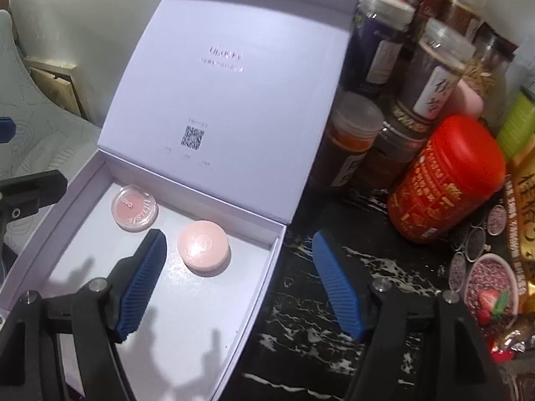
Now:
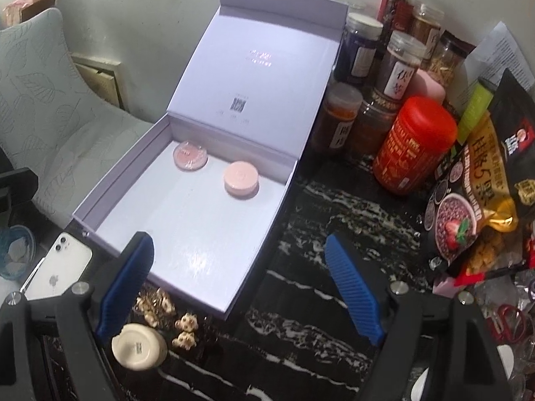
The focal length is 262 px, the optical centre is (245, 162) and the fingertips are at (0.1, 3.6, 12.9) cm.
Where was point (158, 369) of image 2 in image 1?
out of view
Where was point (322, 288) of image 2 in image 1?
[317, 387]
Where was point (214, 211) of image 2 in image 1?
[168, 294]
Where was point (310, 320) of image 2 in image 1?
out of view
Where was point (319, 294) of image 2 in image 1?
[313, 395]
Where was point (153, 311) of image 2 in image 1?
out of view
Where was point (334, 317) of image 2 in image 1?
out of view
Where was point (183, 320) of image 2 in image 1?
out of view
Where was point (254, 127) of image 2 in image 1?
[218, 174]
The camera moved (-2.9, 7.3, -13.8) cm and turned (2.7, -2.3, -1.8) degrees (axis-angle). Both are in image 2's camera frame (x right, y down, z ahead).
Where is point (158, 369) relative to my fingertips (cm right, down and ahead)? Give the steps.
In image 1: out of view, so can't triangulate
Depth ~ 22.1 cm
Right of the camera ~ -10.1 cm
Down from the camera ~ 24.1 cm
Offset = (right, down, depth) - fingertips = (-10.1, 24.1, 22.1) - (0.1, 3.6, 12.9) = (-10.2, 20.5, 9.2) cm
Between the fingers? no
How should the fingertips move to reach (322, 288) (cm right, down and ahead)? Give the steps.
In image 1: (317, 387)
Lens distortion: too large to triangulate
Depth ~ 30.6 cm
Right of the camera ~ 10.1 cm
Down from the camera ~ 16.6 cm
Offset = (right, down, depth) - fingertips = (10.1, 16.6, 30.6) - (0.1, 3.6, 12.9) = (10.0, 13.0, 17.7) cm
Between the fingers? no
